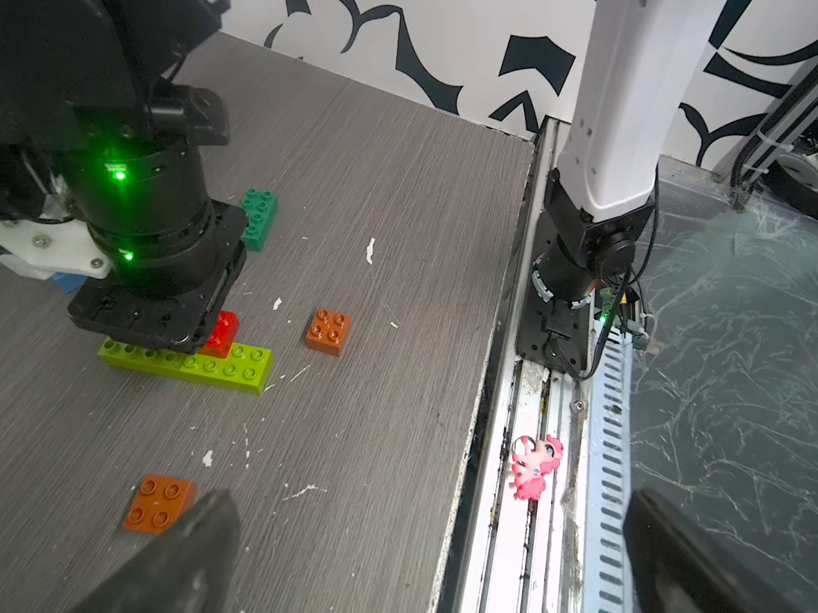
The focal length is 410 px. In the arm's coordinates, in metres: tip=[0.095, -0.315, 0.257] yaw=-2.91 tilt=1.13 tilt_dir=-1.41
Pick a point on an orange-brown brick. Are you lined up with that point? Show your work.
Orange-brown brick: at (165, 498)
Going straight down, the gripper lands at: (369, 586)
Error right in the image ≈ -0.145 m
Error up in the image ≈ 0.044 m
Image right, in the arm's axes = (cos(yaw), sin(yaw)) = (cos(-2.91), sin(-2.91)) = (-0.973, -0.230)
Image up, in the arm's axes = (-sin(yaw), cos(yaw)) = (0.230, -0.973)
Move = error right × image right + error up × image up = -0.145 × (-0.973, -0.230) + 0.044 × (0.230, -0.973) = (0.151, -0.009) m
Target = tip + move = (0.095, -0.315) + (0.151, -0.009) = (0.246, -0.324) m
Length of the move = √(0.151² + (-0.009)²) = 0.151 m
Lined up (within 0.02 m)? 0.151 ≥ 0.02, so no
